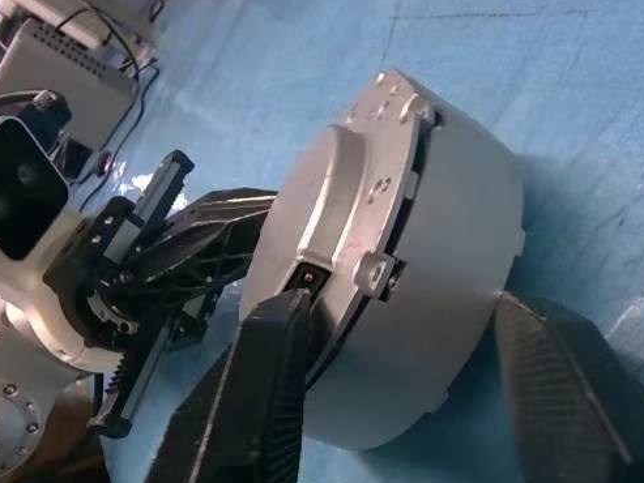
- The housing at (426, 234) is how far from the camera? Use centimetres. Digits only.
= 9.1
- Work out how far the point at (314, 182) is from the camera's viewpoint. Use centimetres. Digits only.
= 11.1
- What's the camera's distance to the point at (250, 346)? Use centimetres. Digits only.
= 7.5
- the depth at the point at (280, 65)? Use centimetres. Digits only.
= 32.6
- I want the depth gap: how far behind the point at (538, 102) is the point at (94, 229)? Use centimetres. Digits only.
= 3.8
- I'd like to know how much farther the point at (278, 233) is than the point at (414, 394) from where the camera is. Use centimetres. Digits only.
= 2.4
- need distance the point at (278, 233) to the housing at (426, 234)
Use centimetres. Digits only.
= 4.1
